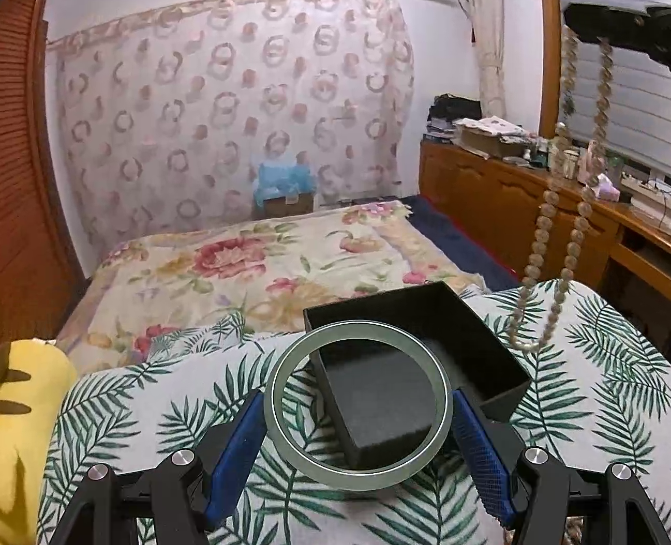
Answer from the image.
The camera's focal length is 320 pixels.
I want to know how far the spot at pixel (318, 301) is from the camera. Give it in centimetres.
Estimated at 82.2 centimetres.
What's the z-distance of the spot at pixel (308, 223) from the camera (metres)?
Roughly 1.299 metres from the viewpoint.
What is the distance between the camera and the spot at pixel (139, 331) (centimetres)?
About 73.2 centimetres from the camera.
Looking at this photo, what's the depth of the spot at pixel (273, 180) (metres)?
The camera is 1.928 metres from the spot at pixel (273, 180).
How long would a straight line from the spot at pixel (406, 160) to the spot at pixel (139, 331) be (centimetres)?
Close to 201.1 centimetres.
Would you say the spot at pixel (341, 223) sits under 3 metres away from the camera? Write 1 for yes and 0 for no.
1
